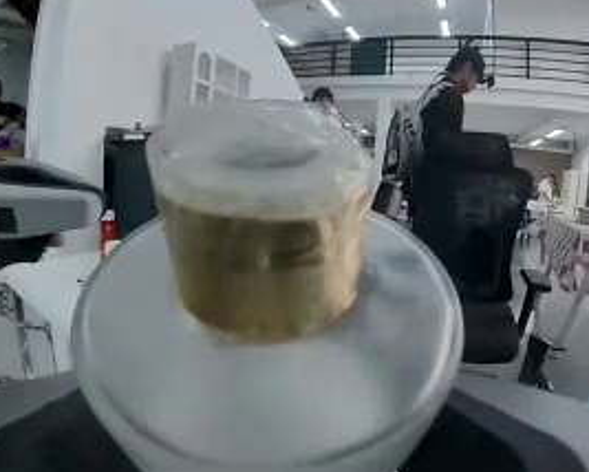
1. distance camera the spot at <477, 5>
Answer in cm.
It's 580cm away.
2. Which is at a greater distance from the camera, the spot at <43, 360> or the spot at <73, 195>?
The spot at <43, 360> is further.
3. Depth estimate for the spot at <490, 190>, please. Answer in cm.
It's 133cm away.
